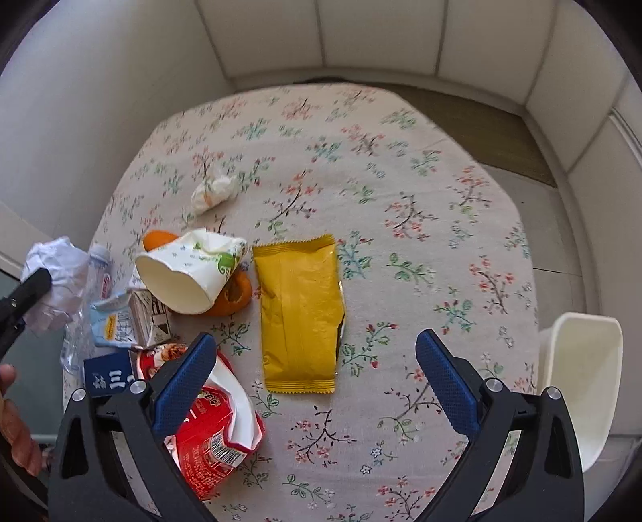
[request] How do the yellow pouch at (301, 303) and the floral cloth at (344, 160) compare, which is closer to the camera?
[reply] yellow pouch
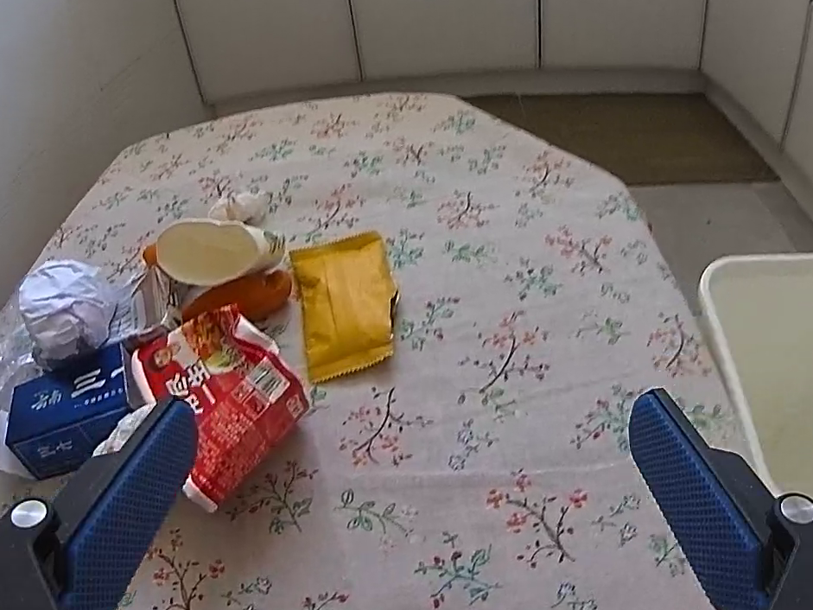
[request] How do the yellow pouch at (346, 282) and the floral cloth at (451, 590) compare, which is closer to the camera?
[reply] floral cloth
